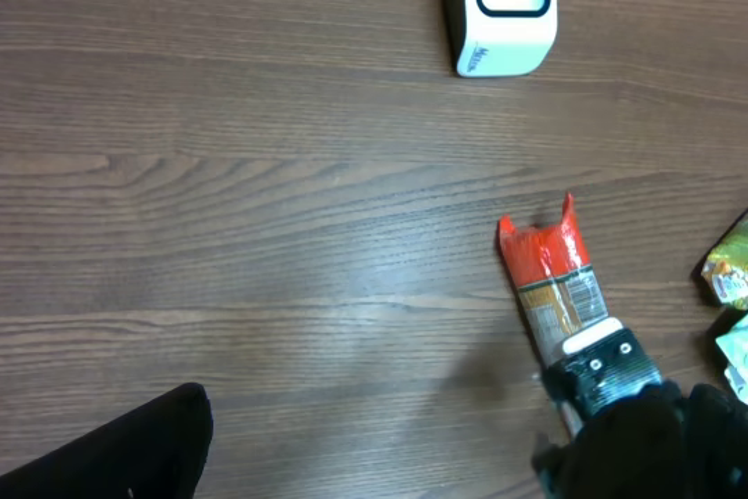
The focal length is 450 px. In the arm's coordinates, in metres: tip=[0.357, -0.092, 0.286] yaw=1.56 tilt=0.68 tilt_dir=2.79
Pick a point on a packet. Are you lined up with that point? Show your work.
Packet: pixel (550, 270)
Spot straight below the gripper: (342, 351)
Error right in the image ≈ 0.164 m
Error up in the image ≈ 0.069 m
Image right, in the arm's axes = (cos(yaw), sin(yaw)) = (cos(1.56), sin(1.56)) = (0.011, 1.000)
Image up, in the arm's axes = (-sin(yaw), cos(yaw)) = (-1.000, 0.011)
Move = error right × image right + error up × image up = 0.164 × (0.011, 1.000) + 0.069 × (-1.000, 0.011) = (-0.067, 0.165) m
Goal = tip + move = (0.357, -0.092) + (-0.067, 0.165) = (0.290, 0.073) m
Length of the move = √((-0.067)² + 0.165²) = 0.178 m
Lined up (within 0.02 m)? 0.178 ≥ 0.02, so no
